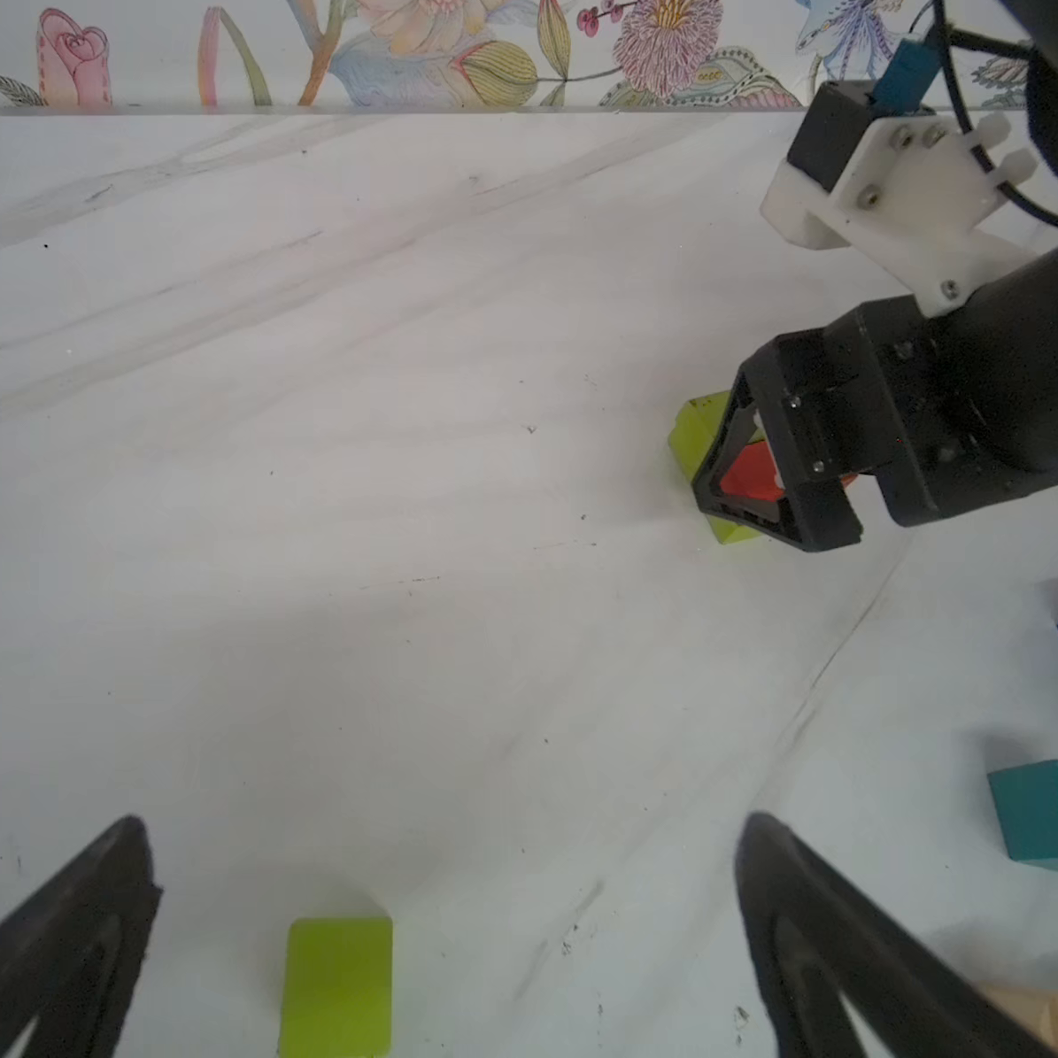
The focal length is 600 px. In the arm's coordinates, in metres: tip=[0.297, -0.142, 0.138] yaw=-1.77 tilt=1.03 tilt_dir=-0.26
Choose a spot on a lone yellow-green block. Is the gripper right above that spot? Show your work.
Lone yellow-green block: at (338, 984)
Where the gripper would land: (404, 888)
Gap right in the image ≈ -0.019 m
Gap up in the image ≈ -0.022 m
Image right, in the arm's axes = (cos(yaw), sin(yaw)) = (cos(-1.77), sin(-1.77)) = (-0.198, -0.980)
Image up, in the arm's axes = (-sin(yaw), cos(yaw)) = (0.980, -0.198)
Move = gap right × image right + gap up × image up = -0.019 × (-0.198, -0.980) + (-0.022) × (0.980, -0.198) = (-0.018, 0.023) m
New position = tip + move = (0.297, -0.142) + (-0.018, 0.023) = (0.279, -0.119) m
Length of the move = √((-0.018)² + 0.023²) = 0.029 m
Lined up (within 0.02 m)? 0.029 ≥ 0.02, so no
